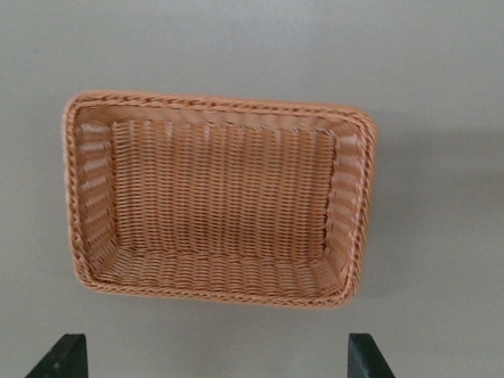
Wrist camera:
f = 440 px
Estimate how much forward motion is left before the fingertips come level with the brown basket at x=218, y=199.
~396 millimetres.

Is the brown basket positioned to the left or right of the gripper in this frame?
Left.

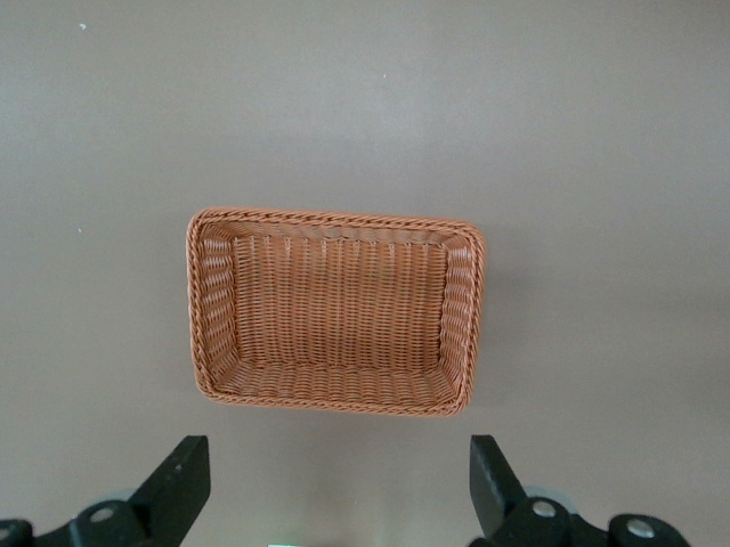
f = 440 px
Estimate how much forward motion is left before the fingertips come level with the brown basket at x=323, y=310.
~415 millimetres.

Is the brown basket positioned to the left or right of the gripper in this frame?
Left.

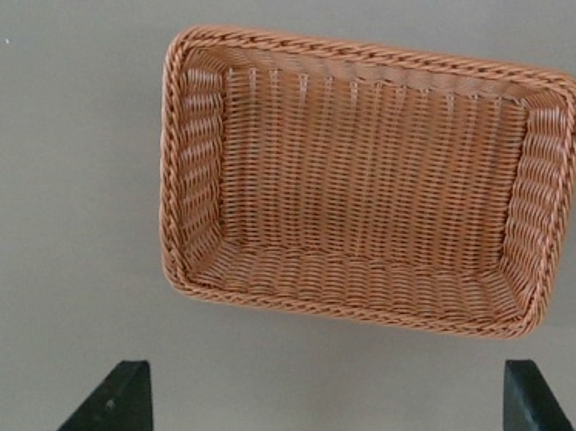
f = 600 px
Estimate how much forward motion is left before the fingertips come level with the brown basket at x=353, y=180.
~394 millimetres.

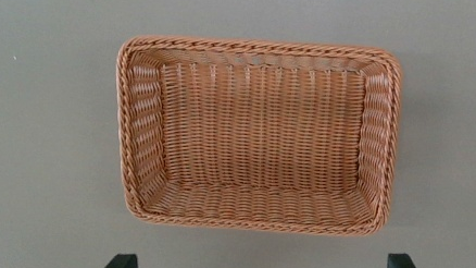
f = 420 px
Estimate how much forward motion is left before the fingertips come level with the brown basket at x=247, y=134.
~415 millimetres.

